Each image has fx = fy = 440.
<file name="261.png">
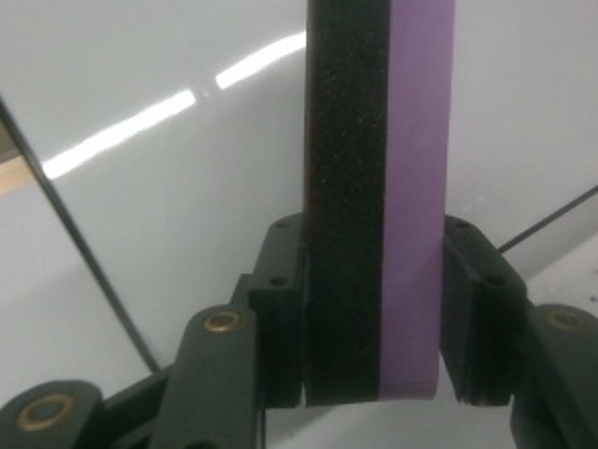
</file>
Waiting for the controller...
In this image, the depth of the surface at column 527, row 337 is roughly 7 cm.
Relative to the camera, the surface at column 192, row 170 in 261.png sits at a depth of 16 cm.
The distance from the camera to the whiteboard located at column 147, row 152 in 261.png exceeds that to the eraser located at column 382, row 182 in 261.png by 8 cm.
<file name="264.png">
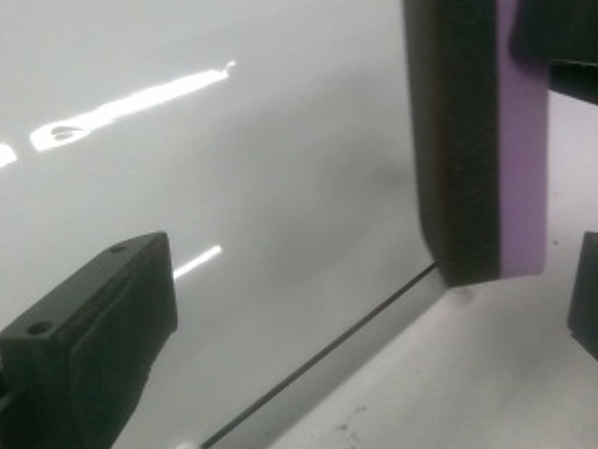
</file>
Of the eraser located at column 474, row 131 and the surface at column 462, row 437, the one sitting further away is the surface at column 462, row 437.
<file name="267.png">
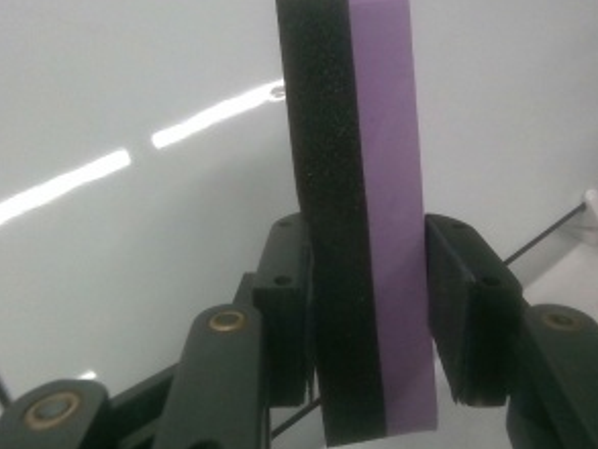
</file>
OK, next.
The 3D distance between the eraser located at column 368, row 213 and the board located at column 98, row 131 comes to 12 cm.
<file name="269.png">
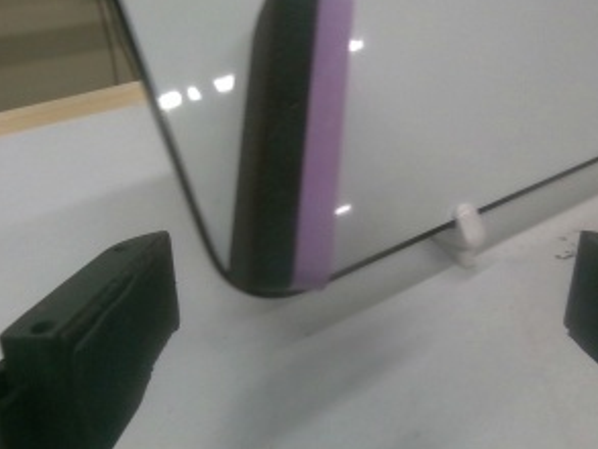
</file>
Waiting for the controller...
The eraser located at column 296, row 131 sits 15 cm from the camera.
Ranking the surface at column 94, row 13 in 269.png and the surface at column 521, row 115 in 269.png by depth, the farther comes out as the surface at column 94, row 13 in 269.png.
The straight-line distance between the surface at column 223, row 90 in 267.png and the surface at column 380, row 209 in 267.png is 12 cm.
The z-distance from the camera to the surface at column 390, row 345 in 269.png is 20 cm.
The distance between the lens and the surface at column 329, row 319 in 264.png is 20 cm.
